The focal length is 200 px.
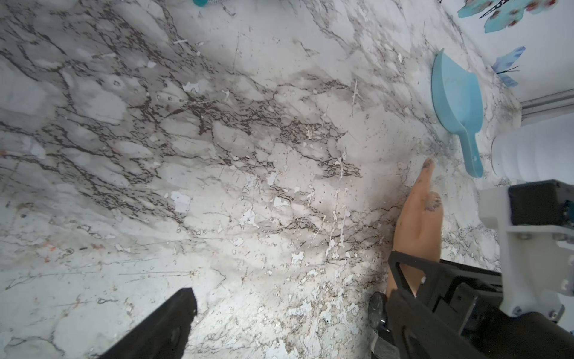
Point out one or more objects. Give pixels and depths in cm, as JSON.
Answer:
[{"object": "watch", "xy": [376, 309], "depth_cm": 25.0}]

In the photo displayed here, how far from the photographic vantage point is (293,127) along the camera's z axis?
0.716 ft

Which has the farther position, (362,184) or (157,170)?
(362,184)

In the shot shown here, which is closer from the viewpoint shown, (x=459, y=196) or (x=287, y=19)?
(x=287, y=19)

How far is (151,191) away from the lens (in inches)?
6.24

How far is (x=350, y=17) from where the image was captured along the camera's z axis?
257 millimetres

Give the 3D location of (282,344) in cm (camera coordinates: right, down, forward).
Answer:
(-0.8, 15.8, 21.1)

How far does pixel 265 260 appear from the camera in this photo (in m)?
0.20

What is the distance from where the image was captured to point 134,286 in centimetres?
15.3

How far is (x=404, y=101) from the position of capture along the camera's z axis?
30.8cm

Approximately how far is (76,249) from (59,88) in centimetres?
10.3

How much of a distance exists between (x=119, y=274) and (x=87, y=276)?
0.02 m

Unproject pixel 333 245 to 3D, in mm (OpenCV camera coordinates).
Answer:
(53, 70, 243)

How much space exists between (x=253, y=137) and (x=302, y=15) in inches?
5.71

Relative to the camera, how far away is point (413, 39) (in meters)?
0.32

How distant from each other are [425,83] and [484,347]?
0.34 m

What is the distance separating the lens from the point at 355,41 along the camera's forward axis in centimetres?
26.1

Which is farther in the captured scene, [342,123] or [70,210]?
[342,123]
